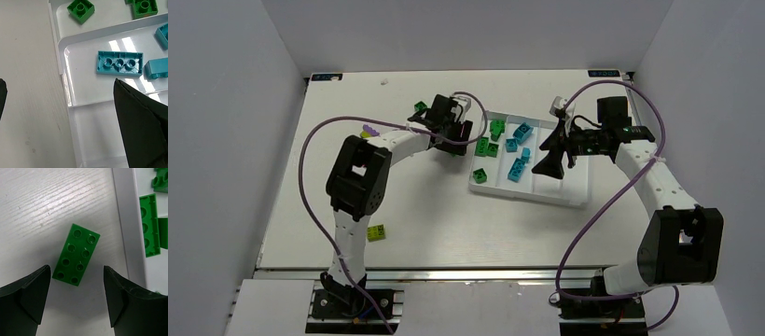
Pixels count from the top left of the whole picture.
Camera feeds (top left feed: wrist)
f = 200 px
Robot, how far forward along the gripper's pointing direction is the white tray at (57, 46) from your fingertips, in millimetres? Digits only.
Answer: 124
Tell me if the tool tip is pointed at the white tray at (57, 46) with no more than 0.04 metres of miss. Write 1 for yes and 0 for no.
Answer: 0
